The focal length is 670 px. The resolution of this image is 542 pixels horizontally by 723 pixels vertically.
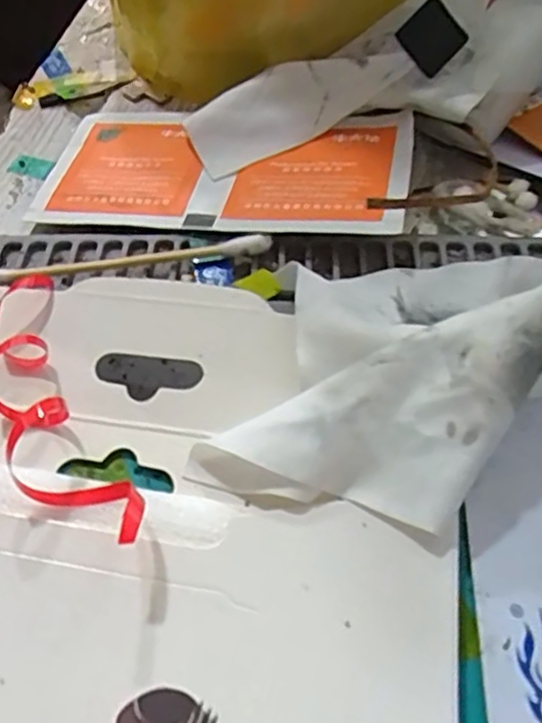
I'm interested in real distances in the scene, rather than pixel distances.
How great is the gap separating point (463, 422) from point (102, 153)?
12.9cm

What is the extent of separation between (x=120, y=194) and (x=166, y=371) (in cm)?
6.6

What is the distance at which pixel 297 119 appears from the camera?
0.182m

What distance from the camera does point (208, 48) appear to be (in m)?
0.209

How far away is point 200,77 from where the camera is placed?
0.216 meters

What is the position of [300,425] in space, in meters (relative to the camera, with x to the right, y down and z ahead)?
(0.005, 0.011, 0.116)

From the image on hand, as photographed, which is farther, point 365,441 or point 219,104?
point 219,104

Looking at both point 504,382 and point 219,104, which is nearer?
point 504,382

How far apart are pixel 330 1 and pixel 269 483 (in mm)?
145

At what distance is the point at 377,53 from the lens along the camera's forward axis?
0.586ft

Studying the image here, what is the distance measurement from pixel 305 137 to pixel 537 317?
0.091m

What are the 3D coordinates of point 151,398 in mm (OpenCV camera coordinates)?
(-23, 7, 129)

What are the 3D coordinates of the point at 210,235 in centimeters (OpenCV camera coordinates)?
(-1.5, -3.1, 16.3)

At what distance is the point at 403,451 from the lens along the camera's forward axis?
11.5cm

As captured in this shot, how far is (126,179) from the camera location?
0.179 metres

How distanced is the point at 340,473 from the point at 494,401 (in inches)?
1.12

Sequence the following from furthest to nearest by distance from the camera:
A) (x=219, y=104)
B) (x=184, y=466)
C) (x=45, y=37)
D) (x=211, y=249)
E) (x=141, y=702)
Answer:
1. (x=45, y=37)
2. (x=219, y=104)
3. (x=211, y=249)
4. (x=184, y=466)
5. (x=141, y=702)

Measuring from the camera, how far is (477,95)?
0.176m

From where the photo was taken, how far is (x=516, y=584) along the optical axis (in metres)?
0.111

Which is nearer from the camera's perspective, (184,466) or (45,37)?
(184,466)

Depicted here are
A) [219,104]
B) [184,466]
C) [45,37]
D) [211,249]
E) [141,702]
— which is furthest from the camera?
[45,37]

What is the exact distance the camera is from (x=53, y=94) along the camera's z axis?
0.216m
